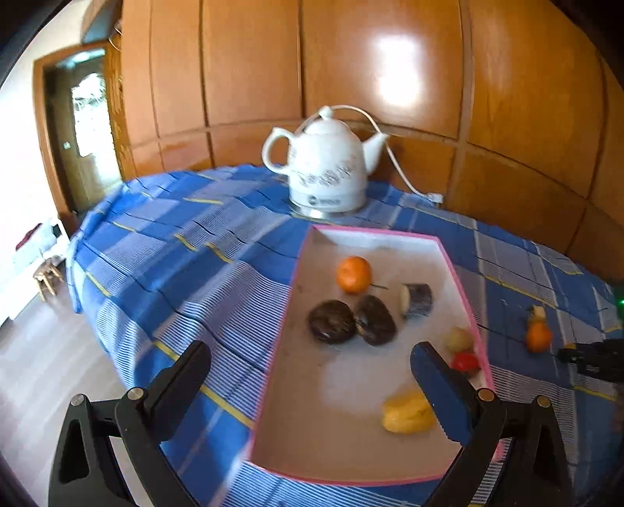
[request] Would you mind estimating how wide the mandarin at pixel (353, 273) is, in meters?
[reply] 0.040 m.
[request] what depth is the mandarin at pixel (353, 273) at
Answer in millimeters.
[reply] 251 mm.
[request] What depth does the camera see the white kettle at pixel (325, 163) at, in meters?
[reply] 0.366 m.
